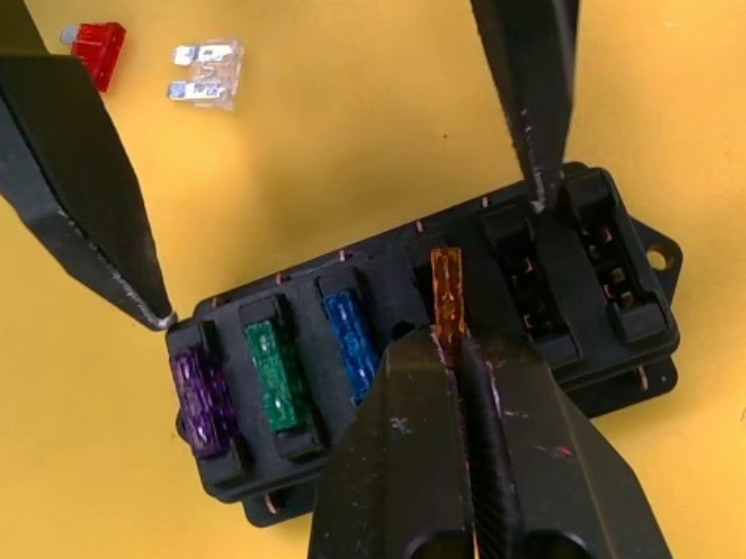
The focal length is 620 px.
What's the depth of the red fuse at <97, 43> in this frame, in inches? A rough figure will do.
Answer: 6 in
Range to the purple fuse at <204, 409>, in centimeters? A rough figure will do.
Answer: 11 cm
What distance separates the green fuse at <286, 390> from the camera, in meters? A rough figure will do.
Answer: 0.11 m
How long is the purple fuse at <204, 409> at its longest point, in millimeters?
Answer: 20 mm
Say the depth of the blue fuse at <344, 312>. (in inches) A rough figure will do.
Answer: 4 in
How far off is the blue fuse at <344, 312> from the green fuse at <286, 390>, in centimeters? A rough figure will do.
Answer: 2 cm
